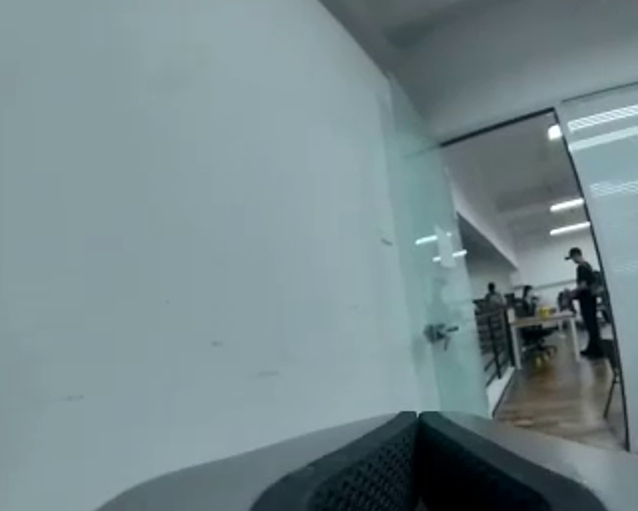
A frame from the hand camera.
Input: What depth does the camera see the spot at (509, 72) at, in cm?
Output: 171.8
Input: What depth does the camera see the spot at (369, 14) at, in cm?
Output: 204.7
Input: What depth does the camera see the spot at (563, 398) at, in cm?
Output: 218.0
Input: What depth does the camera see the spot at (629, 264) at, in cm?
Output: 115.8
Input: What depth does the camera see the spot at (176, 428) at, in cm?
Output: 50.6
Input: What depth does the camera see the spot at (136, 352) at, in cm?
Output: 50.2
